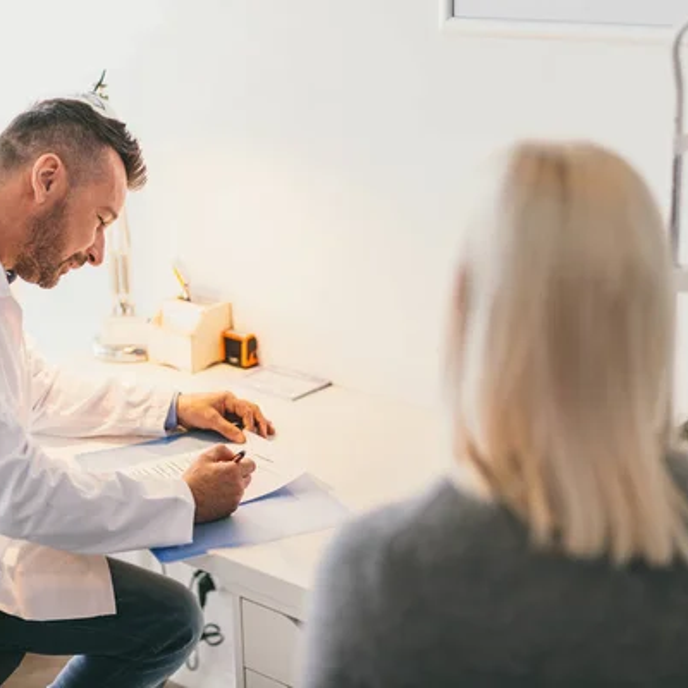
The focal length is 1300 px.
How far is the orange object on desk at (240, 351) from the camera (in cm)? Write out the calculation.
Edge pixels: (237, 332), (237, 367)
True size: about 6.8 cm
Size in pixels = 367 - 332 = 35 px
Distance = focal length * true size / size in pixels = 1300 * 6.8 / 35 = 252.6 cm
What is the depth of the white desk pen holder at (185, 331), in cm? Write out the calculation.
Edge pixels: (148, 326), (232, 326)
True size: about 16.0 cm
Size in pixels = 232 - 148 = 84 px
Distance = focal length * true size / size in pixels = 1300 * 16.0 / 84 = 247.6 cm
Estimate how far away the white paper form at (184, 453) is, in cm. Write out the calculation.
Edge pixels: (85, 451), (275, 491)
True size: about 30.3 cm
Size in pixels = sqrt((275 - 85)^2 + (491 - 451)^2) = 194 px
Distance = focal length * true size / size in pixels = 1300 * 30.3 / 194 = 203.0 cm
